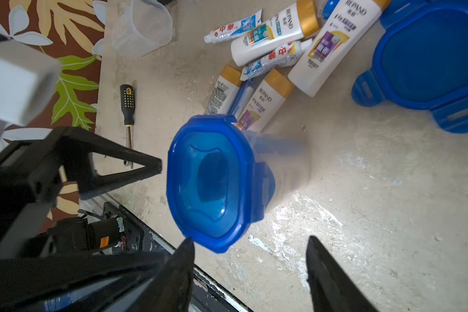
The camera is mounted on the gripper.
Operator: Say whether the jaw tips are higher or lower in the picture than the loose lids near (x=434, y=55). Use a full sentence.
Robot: The jaw tips are lower in the picture.
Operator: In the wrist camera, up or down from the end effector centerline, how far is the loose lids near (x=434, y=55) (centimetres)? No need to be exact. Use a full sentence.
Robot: The gripper's vertical error to the loose lids near (x=434, y=55), expressed in its own frame, is 7cm up.
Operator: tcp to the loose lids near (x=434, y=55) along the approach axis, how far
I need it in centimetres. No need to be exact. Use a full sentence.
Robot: To be level with the loose lids near (x=434, y=55), the gripper must still advance 12cm.
